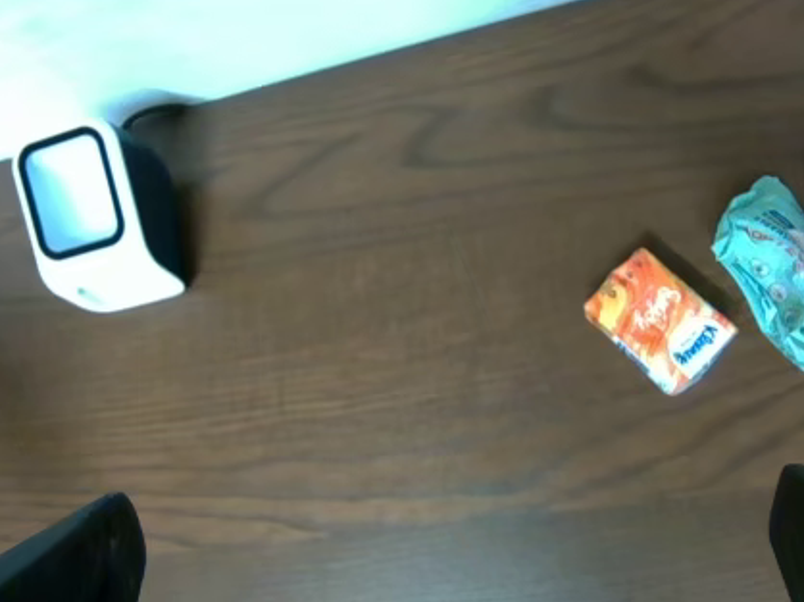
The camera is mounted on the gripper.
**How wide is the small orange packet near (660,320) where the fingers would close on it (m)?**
0.052 meters

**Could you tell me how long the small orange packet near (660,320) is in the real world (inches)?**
3.0 inches

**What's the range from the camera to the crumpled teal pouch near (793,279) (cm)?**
34.7 centimeters

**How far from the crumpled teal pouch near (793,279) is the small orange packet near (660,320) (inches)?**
2.9 inches

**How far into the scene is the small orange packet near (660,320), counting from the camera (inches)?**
14.2 inches

